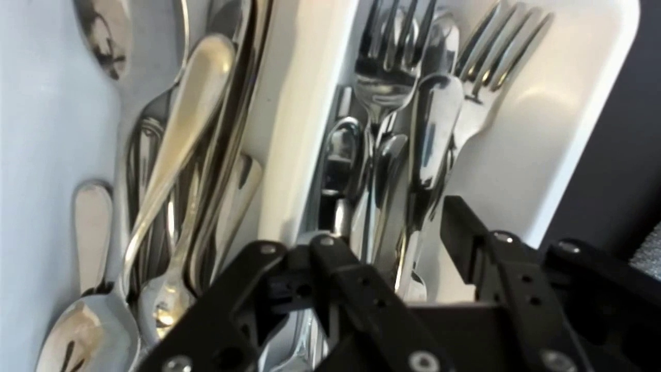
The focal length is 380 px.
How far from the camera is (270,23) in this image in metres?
0.140

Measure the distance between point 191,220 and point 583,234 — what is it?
21.2 cm

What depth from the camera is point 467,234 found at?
0.147 meters

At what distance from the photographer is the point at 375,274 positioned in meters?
0.100

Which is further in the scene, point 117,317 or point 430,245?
point 430,245

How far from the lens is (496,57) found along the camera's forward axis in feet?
0.573

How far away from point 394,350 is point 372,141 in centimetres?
11.8

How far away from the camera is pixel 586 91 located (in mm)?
152

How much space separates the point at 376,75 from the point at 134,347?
0.162 metres

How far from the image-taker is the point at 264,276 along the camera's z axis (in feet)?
0.350

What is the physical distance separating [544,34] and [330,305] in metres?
0.148

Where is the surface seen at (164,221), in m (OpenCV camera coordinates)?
(-0.072, 0.015, 0.163)

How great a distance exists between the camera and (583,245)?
0.393 ft

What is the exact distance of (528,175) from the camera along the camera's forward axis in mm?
170

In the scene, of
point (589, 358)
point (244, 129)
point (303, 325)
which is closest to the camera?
point (589, 358)

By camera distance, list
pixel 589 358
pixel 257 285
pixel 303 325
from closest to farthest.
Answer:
1. pixel 589 358
2. pixel 257 285
3. pixel 303 325

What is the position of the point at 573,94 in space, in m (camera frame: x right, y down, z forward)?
(0.099, -0.038, 0.156)

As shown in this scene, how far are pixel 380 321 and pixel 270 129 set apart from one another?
9.4 cm

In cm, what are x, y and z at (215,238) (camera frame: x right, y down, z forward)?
(-5.1, 2.2, 16.4)

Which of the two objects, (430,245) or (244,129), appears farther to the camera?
(430,245)

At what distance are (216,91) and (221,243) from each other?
0.209 feet

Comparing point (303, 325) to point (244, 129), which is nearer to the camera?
point (244, 129)

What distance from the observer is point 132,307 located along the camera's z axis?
170mm
